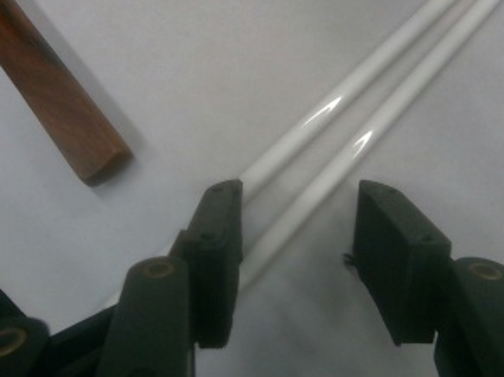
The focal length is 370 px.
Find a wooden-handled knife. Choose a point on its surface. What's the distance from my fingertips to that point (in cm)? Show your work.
Where the fingertips would meet: pixel (294, 205), depth: about 11.2 cm
Wooden-handled knife: pixel (86, 137), depth: about 10.4 cm
Ahead = object depth - fingertip depth = 10.4 - 11.2 = -0.8 cm
Right of the fingertips: about -6.0 cm
Down from the fingertips: about -2.0 cm
Straight-line distance = sqrt(ahead^2 + right^2 + down^2) = sqrt((-0.8)^2 + (-6.0)^2 + (-2.0)^2) = 6.4 cm
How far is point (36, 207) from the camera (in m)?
0.115
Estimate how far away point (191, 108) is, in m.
0.115
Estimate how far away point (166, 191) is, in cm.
11.4
